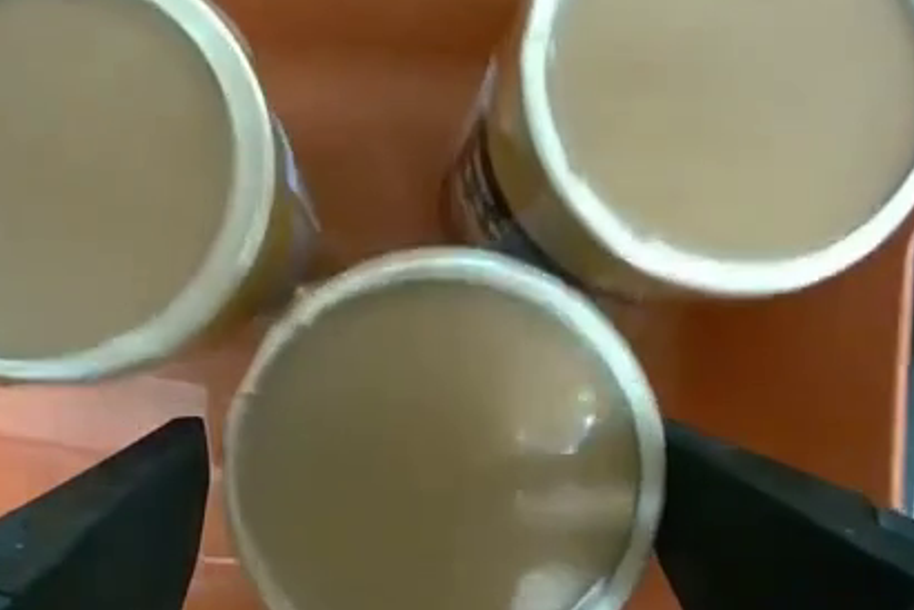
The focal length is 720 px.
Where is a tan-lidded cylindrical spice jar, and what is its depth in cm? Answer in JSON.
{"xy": [441, 468], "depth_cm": 9.4}
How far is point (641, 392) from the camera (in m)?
0.094
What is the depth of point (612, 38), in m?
0.094
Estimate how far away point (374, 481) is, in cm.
9.5
